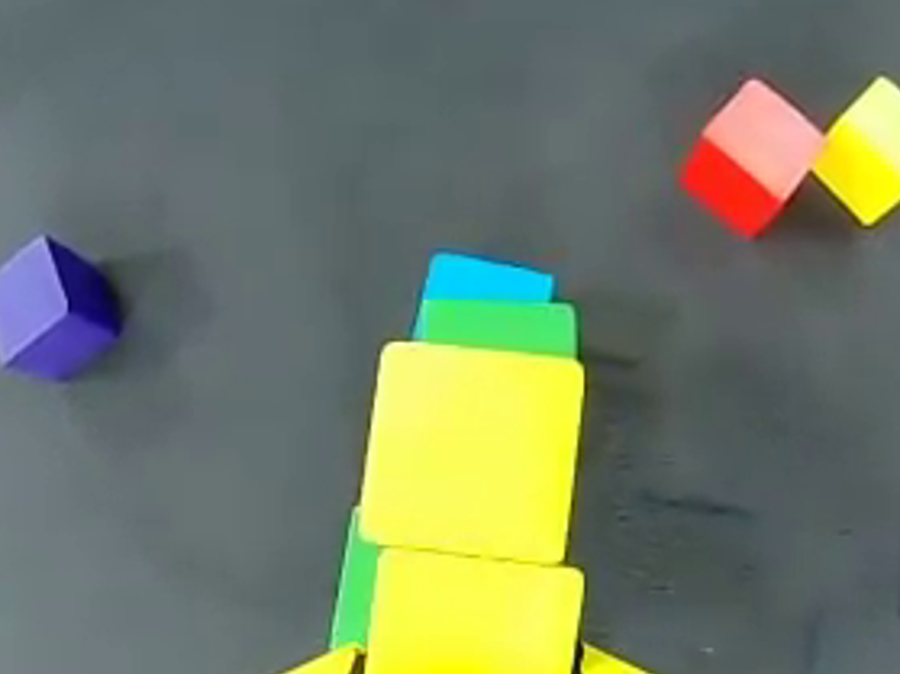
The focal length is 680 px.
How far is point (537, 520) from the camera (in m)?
0.09
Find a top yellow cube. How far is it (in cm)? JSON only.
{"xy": [479, 427], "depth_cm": 9.2}
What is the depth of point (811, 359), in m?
0.19
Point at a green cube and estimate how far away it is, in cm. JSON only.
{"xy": [472, 324], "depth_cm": 12.5}
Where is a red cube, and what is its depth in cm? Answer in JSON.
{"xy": [750, 156], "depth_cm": 17.0}
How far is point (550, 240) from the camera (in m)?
0.20
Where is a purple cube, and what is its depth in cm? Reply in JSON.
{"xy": [50, 301], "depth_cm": 16.4}
